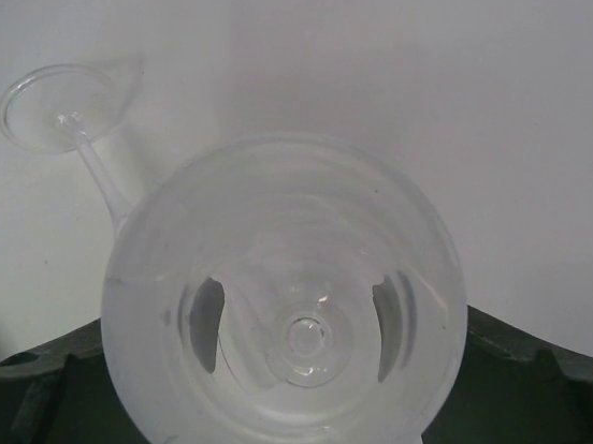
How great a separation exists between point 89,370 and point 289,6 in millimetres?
321

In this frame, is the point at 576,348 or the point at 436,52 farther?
the point at 436,52

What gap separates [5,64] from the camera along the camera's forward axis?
0.33 m

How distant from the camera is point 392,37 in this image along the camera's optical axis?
30.9 centimetres

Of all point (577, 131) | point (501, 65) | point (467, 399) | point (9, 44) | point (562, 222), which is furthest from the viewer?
point (9, 44)

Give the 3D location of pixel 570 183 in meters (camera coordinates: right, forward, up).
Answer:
(0.172, 0.258, 0.024)

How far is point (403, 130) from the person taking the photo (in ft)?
0.92

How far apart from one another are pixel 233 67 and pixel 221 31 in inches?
1.42

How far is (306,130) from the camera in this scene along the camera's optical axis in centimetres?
28.6

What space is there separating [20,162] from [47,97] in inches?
2.16

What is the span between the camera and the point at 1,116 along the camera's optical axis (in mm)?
306

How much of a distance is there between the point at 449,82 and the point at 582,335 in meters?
0.18

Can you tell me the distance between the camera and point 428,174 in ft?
0.88

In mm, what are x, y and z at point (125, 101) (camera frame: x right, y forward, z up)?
(-124, 305, 87)

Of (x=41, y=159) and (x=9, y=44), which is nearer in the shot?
(x=41, y=159)

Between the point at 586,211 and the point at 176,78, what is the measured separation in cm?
28.8

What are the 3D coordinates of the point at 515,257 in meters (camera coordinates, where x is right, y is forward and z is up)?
(0.129, 0.244, -0.021)

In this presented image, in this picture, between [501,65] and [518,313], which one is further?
[501,65]

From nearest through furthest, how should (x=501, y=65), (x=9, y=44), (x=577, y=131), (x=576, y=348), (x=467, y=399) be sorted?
1. (x=467, y=399)
2. (x=576, y=348)
3. (x=577, y=131)
4. (x=501, y=65)
5. (x=9, y=44)

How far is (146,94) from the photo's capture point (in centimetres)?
30.6

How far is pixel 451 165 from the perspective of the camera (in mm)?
268

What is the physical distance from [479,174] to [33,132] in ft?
1.01

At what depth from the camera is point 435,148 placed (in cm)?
27.4
